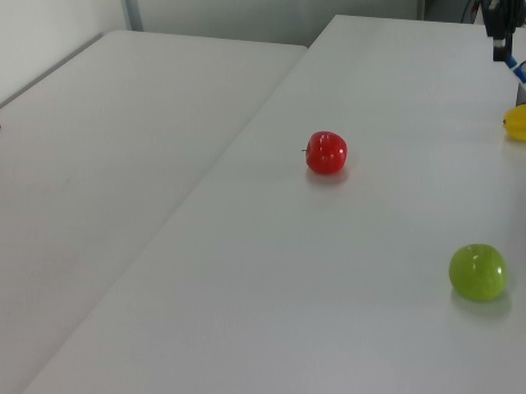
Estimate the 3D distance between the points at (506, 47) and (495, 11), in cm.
8.2
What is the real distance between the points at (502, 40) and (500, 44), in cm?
1.3
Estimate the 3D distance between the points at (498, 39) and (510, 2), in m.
0.057
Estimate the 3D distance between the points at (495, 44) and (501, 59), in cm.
2.5
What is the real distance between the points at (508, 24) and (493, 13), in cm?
5.0
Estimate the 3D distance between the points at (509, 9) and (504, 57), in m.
0.076
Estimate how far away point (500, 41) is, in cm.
107.7
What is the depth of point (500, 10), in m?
1.019
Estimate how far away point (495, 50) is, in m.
1.088
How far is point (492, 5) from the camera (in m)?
1.028
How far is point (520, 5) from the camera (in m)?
1.102
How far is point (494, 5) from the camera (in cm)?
102.6
